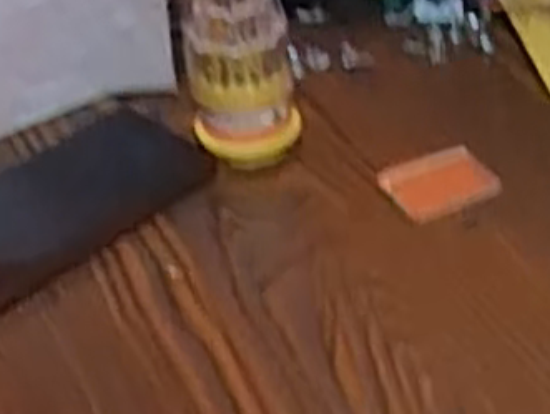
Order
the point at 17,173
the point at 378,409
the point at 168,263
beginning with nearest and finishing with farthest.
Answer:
the point at 378,409
the point at 168,263
the point at 17,173

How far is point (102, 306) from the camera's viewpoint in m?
0.525

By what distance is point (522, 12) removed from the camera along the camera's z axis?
0.621 metres

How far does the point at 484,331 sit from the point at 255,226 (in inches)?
4.82

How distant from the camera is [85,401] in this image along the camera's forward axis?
0.495m

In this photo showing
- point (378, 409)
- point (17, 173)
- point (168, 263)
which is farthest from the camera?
point (17, 173)

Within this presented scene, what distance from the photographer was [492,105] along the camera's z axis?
60.0 cm

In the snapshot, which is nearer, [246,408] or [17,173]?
[246,408]

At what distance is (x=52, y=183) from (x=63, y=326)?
0.092 m

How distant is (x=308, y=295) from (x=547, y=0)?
9.17 inches

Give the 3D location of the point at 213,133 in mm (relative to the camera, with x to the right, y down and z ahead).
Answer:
(-29, -35, 578)

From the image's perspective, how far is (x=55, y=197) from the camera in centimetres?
57.8

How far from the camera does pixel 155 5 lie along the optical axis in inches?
22.96

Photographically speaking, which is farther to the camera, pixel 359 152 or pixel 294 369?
pixel 359 152

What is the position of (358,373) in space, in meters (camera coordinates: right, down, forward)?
(0.034, 0.067, 0.472)

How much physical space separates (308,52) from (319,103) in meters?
0.033

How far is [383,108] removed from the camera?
1.984ft

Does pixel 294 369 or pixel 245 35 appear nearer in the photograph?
pixel 294 369

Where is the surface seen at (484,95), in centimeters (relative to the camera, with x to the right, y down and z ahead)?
(10.9, -5.8, 60.9)

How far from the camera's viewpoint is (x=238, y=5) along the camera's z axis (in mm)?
537

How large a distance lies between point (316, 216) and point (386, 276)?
5.1 centimetres

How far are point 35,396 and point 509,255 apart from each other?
0.693ft

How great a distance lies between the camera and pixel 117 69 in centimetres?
62.4
